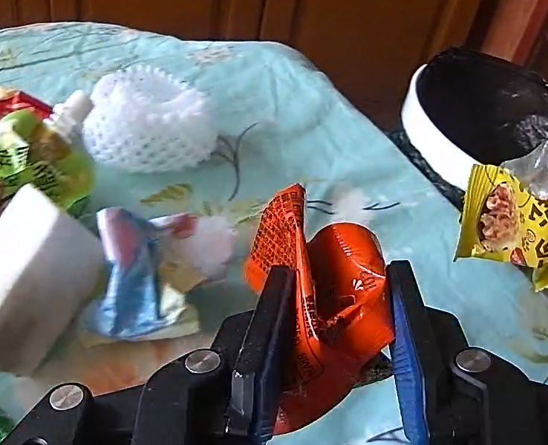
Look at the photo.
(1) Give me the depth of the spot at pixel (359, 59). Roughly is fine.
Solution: 94 cm
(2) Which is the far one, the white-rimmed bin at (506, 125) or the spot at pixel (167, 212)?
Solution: the white-rimmed bin at (506, 125)
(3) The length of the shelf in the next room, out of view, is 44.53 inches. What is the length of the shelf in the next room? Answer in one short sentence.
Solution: The shelf in the next room is 44.53 inches long.
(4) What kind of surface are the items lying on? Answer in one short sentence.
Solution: They are lying on a surface covered with a light-blue cloth that has a floral pattern.
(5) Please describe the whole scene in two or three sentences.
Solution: A black two-fingered gripper is at a crumpled orange-red wrapper on a light-blue floral cloth. To the left are other wrappers, a white block-like object and a bunched piece of white foam netting. At the upper right is a round white-rimmed container with a dark inside, with a yellow packet by it, and brown wood is visible in the background.
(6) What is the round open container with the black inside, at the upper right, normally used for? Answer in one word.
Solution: Storage
